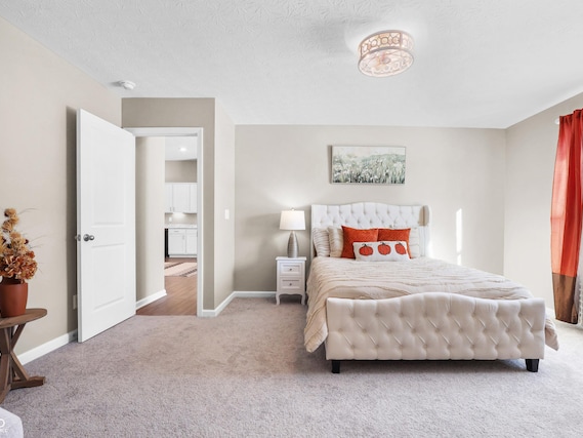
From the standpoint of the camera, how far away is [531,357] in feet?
6.99

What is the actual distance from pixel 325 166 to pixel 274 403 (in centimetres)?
321

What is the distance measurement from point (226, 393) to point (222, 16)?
2406 mm

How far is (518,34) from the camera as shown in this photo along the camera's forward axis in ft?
6.95

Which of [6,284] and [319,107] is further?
[319,107]

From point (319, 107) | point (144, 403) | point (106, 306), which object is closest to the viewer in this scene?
point (144, 403)

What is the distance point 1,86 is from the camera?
7.23 ft

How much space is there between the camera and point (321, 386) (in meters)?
2.02

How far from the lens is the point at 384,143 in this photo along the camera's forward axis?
4.37 meters

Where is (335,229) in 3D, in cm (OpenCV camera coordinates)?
(58, 13, 404)

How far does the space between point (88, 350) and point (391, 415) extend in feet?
7.91

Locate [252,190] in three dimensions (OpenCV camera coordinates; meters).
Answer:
(-0.55, -0.41, 4.46)

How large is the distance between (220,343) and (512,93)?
3815 millimetres

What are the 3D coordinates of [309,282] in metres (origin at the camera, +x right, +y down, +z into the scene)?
(0.21, 0.71, 3.46)

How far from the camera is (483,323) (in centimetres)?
214

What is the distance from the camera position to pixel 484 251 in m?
4.36

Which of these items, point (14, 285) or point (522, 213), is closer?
point (14, 285)

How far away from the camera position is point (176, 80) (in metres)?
3.05

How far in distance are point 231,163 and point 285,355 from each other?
270cm

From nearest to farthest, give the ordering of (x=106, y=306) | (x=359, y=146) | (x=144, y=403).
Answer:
(x=144, y=403), (x=106, y=306), (x=359, y=146)

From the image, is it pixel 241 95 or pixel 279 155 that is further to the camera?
pixel 279 155

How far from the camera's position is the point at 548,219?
139 inches

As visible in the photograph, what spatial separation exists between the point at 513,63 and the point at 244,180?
10.7ft
